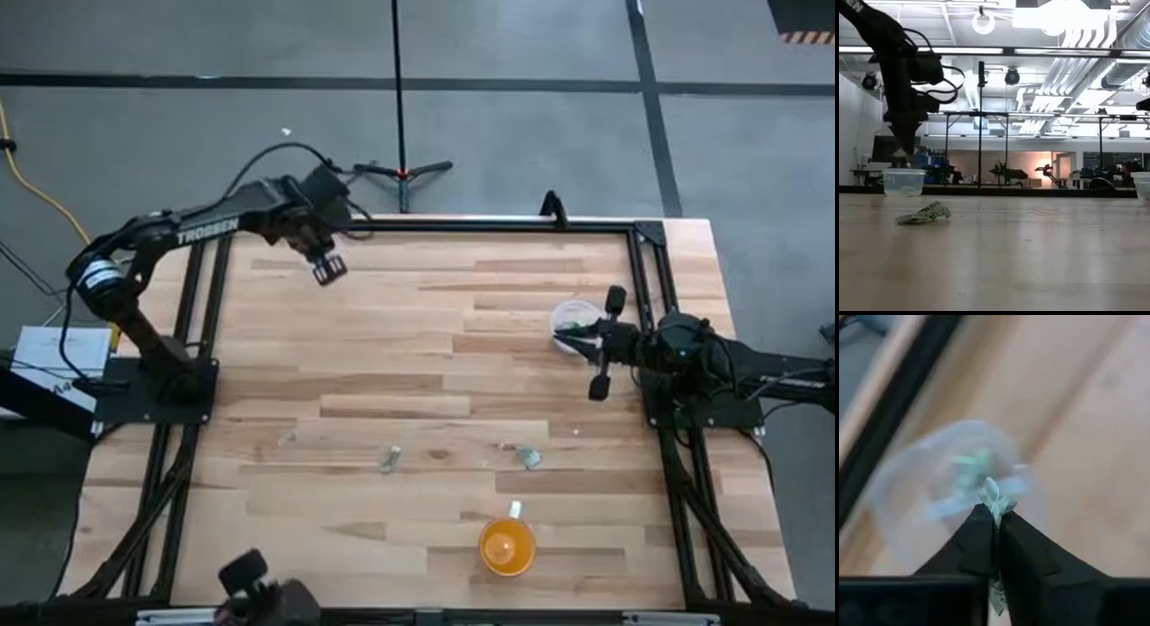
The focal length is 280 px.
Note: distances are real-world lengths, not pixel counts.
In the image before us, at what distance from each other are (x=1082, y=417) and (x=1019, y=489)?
0.208 ft

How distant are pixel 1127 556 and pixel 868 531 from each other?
0.624 feet

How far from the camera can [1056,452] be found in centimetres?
19.3

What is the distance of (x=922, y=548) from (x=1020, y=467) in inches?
3.78

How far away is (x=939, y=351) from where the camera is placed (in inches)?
7.76

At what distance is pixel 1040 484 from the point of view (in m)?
0.196

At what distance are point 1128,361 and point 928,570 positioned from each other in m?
0.182

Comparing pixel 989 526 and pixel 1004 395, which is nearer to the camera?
pixel 989 526

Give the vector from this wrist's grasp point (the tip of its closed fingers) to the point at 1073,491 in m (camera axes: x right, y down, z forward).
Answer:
(0.052, -0.006, 0.084)

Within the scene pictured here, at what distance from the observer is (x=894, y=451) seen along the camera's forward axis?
20.8cm

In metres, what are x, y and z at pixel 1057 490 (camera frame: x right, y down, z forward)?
(0.042, 0.014, 0.195)

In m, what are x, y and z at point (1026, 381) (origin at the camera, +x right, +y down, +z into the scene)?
(0.021, -0.060, 0.192)

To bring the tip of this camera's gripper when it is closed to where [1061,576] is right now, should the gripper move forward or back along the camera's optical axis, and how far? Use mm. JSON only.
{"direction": "back", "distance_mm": 52}

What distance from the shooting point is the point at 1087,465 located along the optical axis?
0.191m

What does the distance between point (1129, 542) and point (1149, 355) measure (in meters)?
0.120

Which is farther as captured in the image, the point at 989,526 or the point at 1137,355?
the point at 1137,355

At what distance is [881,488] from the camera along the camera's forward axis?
0.689ft

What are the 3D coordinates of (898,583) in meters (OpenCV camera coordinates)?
(-0.012, 0.014, 0.034)

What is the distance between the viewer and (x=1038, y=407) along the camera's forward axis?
0.631 ft

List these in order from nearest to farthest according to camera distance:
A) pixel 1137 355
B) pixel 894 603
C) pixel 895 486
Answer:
pixel 894 603
pixel 1137 355
pixel 895 486

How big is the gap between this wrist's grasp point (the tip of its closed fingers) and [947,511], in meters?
0.101

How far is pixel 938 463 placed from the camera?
0.203 metres

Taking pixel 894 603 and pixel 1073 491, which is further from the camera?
pixel 1073 491

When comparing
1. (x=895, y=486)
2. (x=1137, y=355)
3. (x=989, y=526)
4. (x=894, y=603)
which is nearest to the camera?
(x=894, y=603)

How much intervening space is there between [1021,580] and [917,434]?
0.159 meters

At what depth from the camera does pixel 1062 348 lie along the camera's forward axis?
18.8 centimetres

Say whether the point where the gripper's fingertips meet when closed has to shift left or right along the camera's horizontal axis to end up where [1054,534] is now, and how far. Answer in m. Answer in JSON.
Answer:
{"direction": "right", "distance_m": 0.041}
